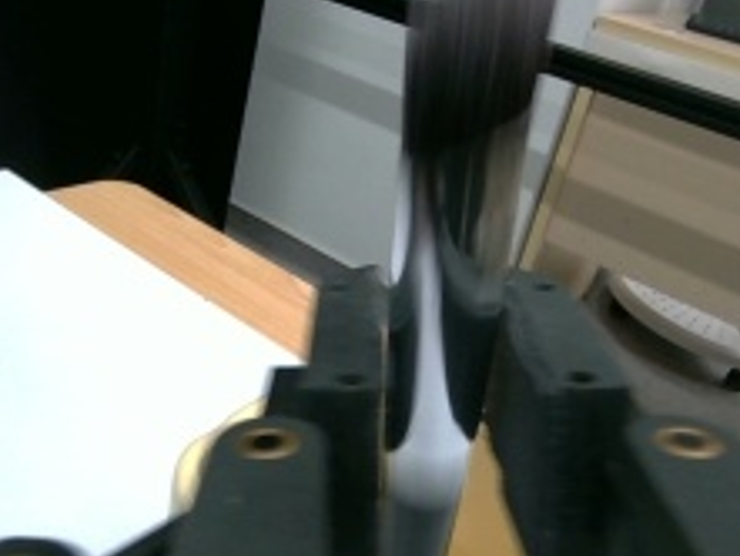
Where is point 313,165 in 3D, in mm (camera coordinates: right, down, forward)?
(-133, -261, 1698)

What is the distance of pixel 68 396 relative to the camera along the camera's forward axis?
322 millimetres

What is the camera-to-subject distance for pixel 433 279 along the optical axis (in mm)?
87

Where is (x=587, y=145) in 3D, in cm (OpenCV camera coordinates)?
(39.7, -24.2, 132.9)

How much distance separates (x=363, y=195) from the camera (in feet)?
5.35

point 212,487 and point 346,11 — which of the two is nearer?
point 212,487

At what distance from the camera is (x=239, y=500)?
6.2 cm

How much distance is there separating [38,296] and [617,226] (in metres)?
1.15

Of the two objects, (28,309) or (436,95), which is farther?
(28,309)

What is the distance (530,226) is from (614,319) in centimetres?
59.6

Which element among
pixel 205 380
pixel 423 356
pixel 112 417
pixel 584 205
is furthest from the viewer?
pixel 584 205

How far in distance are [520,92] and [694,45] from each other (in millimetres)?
1249

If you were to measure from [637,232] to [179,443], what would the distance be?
1.17 m

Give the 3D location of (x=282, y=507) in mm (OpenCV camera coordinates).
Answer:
(-7, 19, 61)

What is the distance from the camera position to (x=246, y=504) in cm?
6.2

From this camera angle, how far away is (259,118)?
1761 millimetres

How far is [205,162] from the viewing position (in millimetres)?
1693

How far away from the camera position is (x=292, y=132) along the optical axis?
170.8cm

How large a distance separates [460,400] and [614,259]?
53.35 inches

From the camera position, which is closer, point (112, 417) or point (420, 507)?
point (420, 507)

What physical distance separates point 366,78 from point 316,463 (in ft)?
5.05

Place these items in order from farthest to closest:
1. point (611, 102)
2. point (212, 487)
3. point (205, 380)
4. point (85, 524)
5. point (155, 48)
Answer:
point (155, 48) > point (611, 102) > point (205, 380) > point (85, 524) > point (212, 487)

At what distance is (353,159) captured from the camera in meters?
1.62
